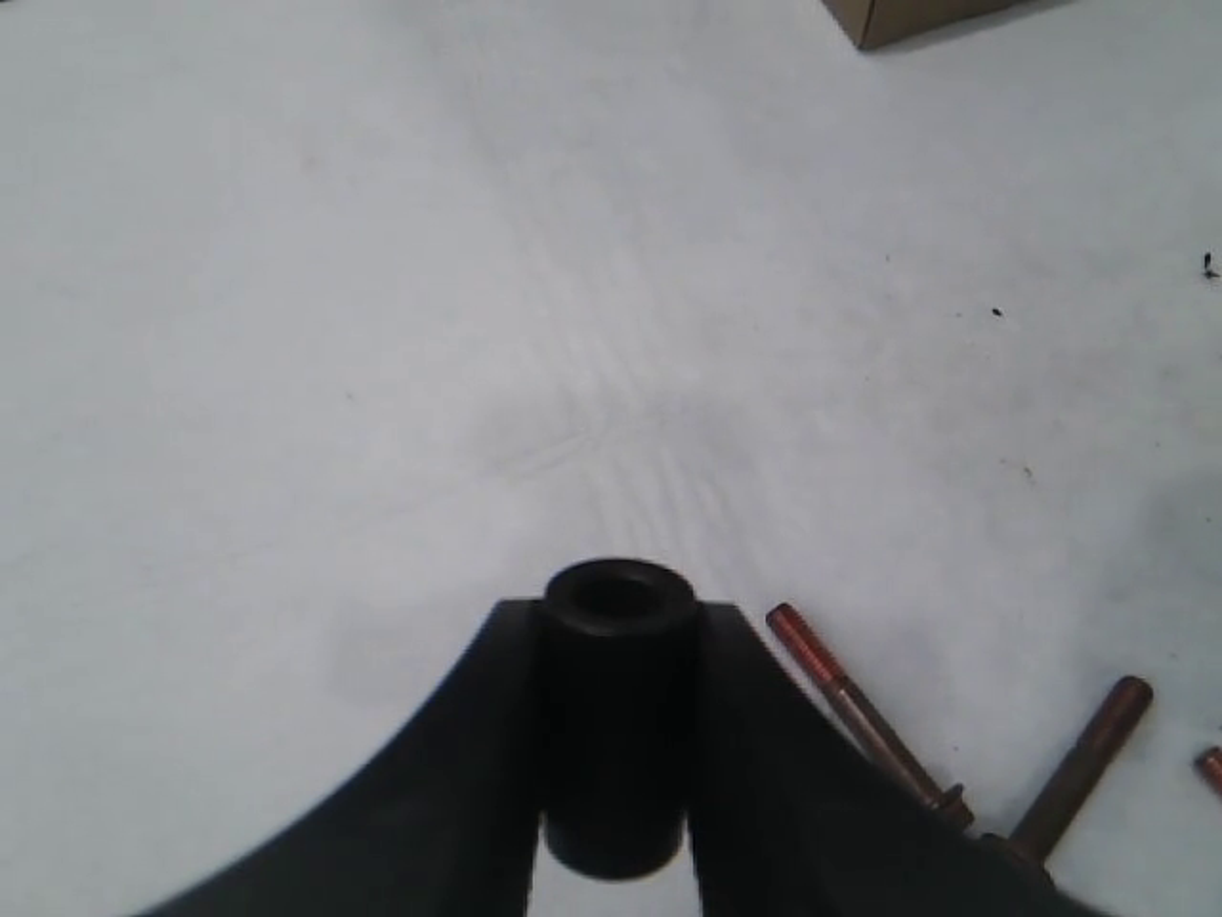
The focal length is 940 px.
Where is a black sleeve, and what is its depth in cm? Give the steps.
Position in the image: (615, 746)
Opposite edges: (613, 880), (625, 559)
Size in the image = √((625 − 613)² + (880 − 559)²) = 321 px
Physical size ≈ 3.8 cm
Depth = focal length × physical size ÷ size in the image = 940 × 3.8 ÷ 321 = 11.1 cm
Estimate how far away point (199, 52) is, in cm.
40.2
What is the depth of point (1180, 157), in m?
0.365
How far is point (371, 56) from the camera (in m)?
0.400
